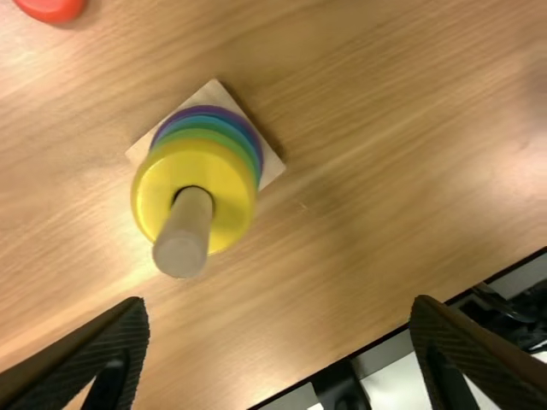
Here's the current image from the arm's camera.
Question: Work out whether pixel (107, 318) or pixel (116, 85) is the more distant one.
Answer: Pixel (116, 85)

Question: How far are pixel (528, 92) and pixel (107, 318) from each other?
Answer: Around 36.1 cm

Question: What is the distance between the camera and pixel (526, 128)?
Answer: Around 30.1 cm

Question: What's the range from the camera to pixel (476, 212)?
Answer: Around 31.7 cm

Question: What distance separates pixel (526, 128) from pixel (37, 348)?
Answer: Around 47.3 cm

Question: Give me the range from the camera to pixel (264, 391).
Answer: Around 33.3 cm

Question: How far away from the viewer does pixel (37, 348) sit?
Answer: Around 28.2 cm

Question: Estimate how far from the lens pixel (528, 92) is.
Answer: Around 29.2 cm

